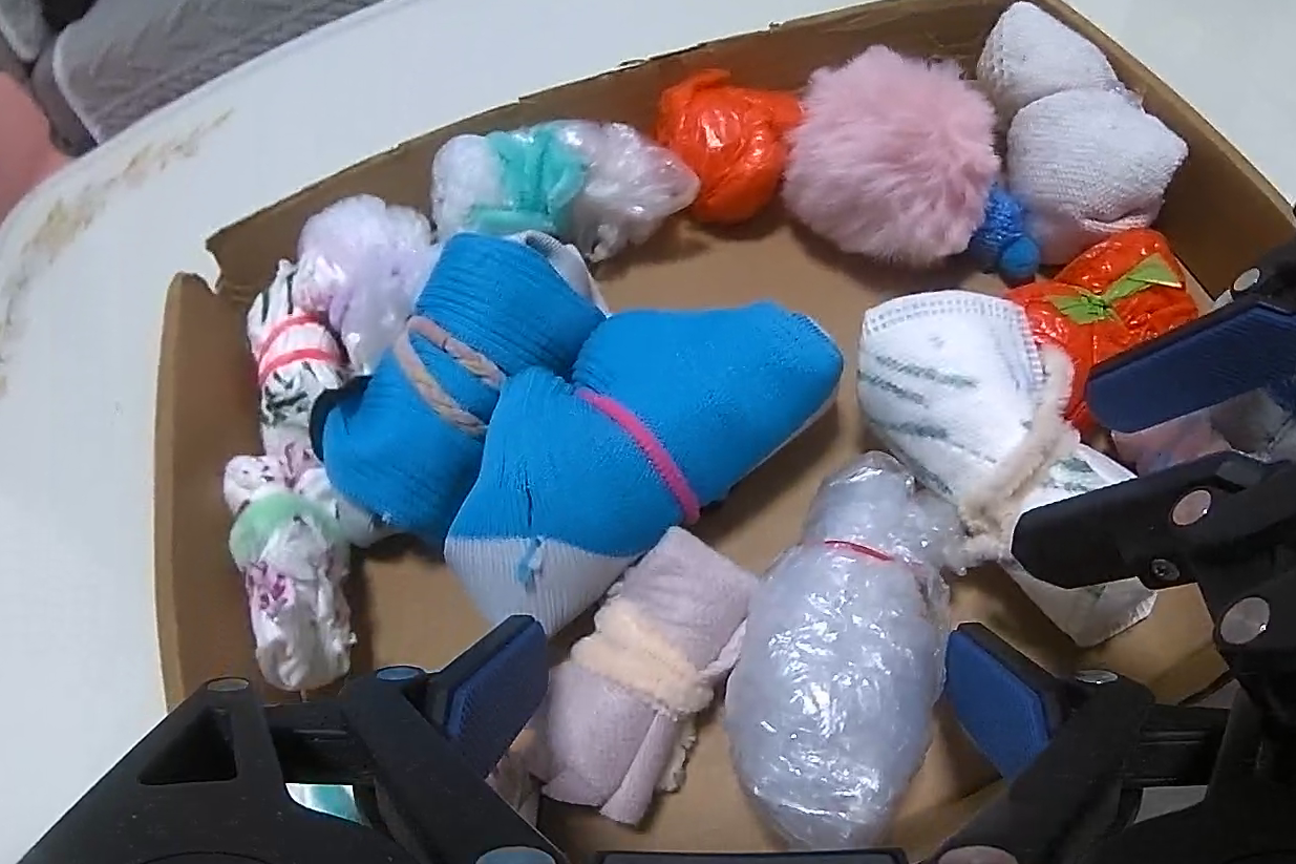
From the camera, how far is the shallow cardboard box @ x=190, y=416?
approx. 18.1 cm
Between the pale pink roll @ x=639, y=669 and the shallow cardboard box @ x=190, y=416, what's the distance?
approx. 15.1 cm
Let me know whether the pale pink roll @ x=639, y=669 exceeds 2 cm in width.
yes
closer to camera: the pink pom-pom @ x=891, y=164 or the pale pink roll @ x=639, y=669?
the pale pink roll
